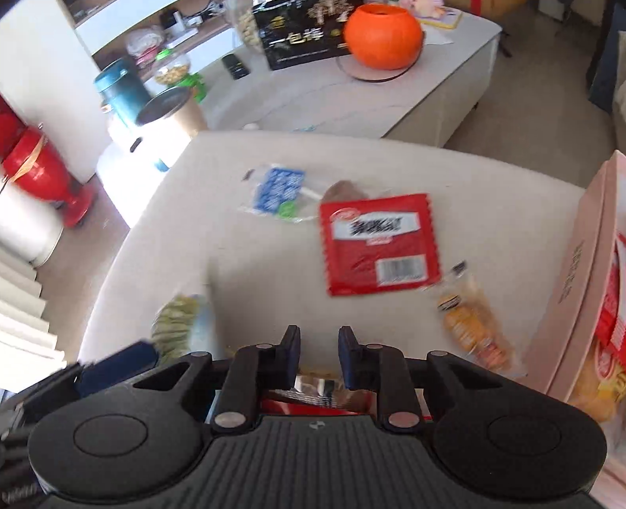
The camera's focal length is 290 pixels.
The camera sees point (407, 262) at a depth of 169 millimetres.
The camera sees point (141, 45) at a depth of 1113 millimetres.
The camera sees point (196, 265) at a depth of 204 millimetres.
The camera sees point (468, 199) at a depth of 186 millimetres.
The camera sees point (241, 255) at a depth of 199 millimetres.
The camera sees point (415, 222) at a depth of 173 millimetres.
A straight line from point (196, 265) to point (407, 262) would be 146 millimetres long.
